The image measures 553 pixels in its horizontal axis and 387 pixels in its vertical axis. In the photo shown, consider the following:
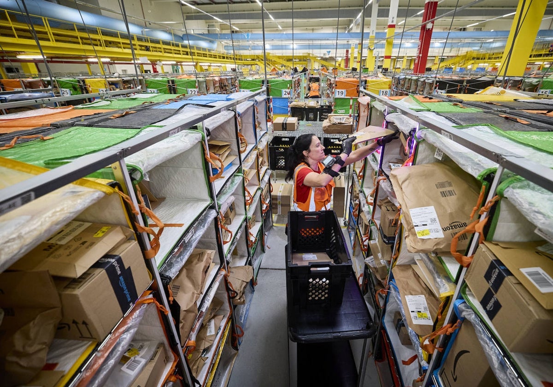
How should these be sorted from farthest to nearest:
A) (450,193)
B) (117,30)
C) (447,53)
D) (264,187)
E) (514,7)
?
(447,53), (514,7), (117,30), (264,187), (450,193)

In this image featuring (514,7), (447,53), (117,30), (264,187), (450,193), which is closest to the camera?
(450,193)

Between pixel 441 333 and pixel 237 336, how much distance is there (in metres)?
1.92

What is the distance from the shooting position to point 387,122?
2188 mm

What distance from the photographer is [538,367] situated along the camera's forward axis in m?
0.74

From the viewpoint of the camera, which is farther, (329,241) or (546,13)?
(546,13)

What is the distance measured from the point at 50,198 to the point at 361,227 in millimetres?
2930

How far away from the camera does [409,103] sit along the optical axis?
203 centimetres

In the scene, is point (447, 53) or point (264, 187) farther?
point (447, 53)

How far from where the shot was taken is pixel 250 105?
2713mm

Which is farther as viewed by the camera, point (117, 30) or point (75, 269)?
point (117, 30)

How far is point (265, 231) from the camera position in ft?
13.3

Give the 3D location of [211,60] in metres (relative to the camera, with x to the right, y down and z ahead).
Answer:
(-3.54, -7.28, 12.94)

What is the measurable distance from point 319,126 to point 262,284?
4187 mm

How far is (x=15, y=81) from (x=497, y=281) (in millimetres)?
10037

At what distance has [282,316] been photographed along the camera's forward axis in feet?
9.19

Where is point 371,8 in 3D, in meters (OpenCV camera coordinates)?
(7.42, -14.51, 18.58)

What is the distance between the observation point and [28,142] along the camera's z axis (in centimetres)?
123

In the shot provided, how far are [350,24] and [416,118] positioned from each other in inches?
1074

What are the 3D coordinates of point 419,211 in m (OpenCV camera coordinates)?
(0.69, 0.09, 1.14)

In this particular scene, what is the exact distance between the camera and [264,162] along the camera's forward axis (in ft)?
13.6

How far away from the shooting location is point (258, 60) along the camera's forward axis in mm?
18062

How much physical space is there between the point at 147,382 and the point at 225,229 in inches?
40.2
